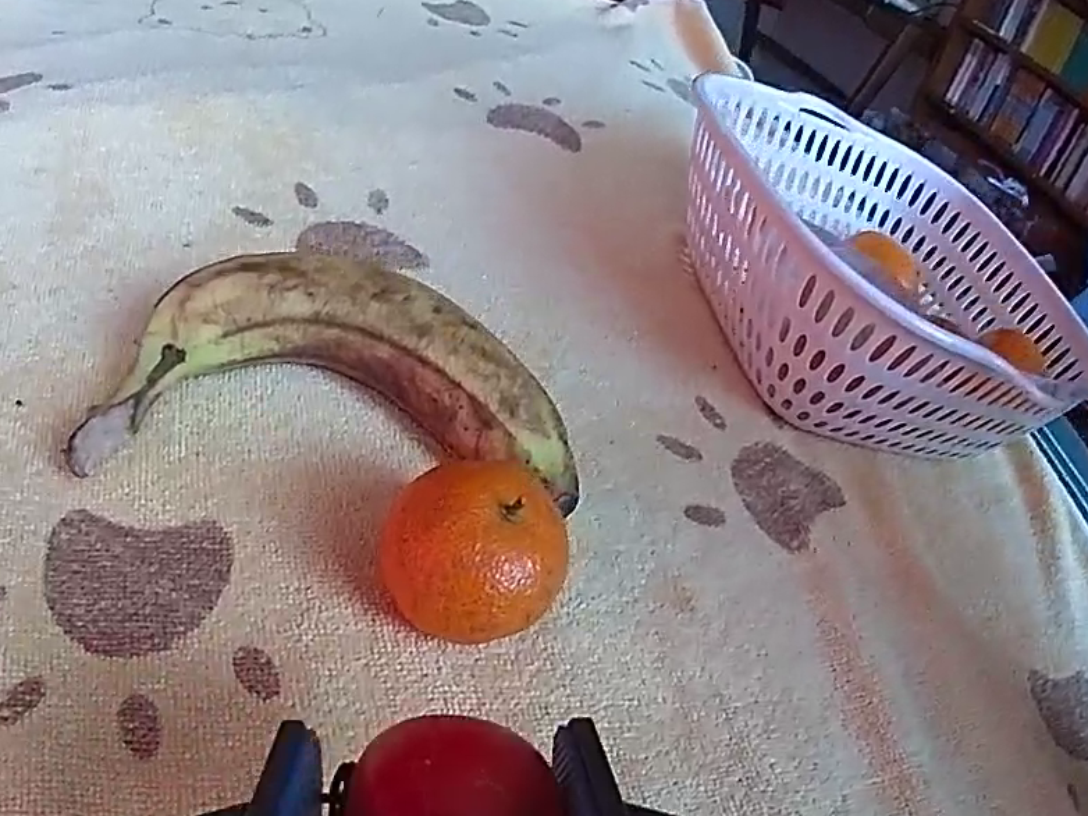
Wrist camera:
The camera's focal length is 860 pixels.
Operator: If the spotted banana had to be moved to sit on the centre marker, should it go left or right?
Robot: right
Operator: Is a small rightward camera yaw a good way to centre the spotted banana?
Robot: no
